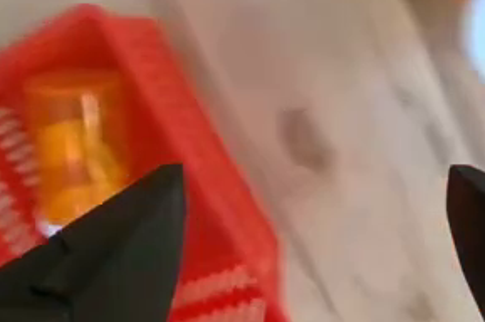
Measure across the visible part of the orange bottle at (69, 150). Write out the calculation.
Actual size ≈ 3.7 cm
Opposite edges: (37, 154), (126, 145)
Size in the image = √((126 - 37)² + (154 - 145)²) = 89 px
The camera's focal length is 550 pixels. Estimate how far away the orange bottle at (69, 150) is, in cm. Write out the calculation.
Depth = focal length · actual size / size in the image = 550 · 3.7 / 89 = 22.9 cm
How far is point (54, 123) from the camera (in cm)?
21.8
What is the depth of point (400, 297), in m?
0.27
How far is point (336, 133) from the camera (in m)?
0.24
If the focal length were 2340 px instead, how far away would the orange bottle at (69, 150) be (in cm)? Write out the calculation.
Depth = focal length · actual size / size in the image = 2340 · 3.7 / 89 = 97.3 cm
